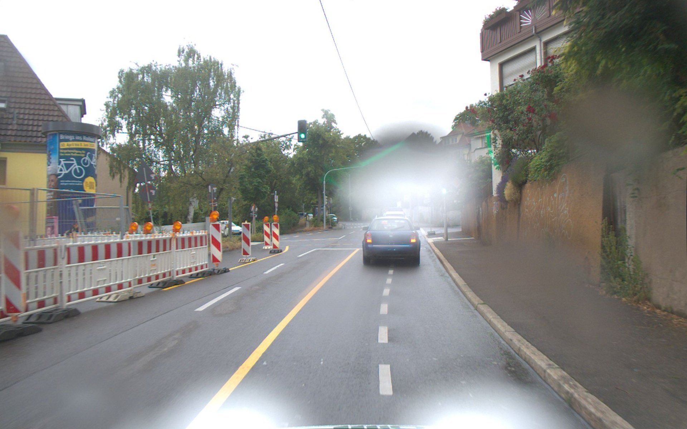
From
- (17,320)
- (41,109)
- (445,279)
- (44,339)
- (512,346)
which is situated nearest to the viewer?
(512,346)

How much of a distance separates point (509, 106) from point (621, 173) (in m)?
11.1

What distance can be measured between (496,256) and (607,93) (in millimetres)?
9042

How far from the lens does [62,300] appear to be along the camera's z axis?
344 inches

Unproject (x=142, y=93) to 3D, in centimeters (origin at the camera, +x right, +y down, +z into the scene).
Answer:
(-1241, -676, 3473)

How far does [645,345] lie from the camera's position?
620 cm

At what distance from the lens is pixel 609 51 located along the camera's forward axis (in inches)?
250

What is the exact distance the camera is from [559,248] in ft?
43.3

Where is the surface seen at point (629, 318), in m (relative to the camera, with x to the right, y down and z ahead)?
(3.72, 1.36, 7.66)

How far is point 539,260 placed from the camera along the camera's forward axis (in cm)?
1428

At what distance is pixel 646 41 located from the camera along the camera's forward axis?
590 centimetres

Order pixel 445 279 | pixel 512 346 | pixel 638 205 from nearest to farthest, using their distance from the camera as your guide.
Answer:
pixel 512 346
pixel 638 205
pixel 445 279

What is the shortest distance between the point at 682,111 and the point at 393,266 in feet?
32.5

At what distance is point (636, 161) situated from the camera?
29.3 feet

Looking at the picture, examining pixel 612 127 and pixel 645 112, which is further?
pixel 612 127

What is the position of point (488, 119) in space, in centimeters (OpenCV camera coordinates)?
(524, -327, 2176)

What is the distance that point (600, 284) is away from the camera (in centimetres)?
1068

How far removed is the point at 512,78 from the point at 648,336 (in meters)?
16.3

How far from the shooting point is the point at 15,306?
7.32m

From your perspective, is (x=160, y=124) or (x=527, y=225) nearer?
(x=527, y=225)

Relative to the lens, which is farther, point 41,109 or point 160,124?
point 160,124

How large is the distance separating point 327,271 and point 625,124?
344 inches

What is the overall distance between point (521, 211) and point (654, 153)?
923 cm
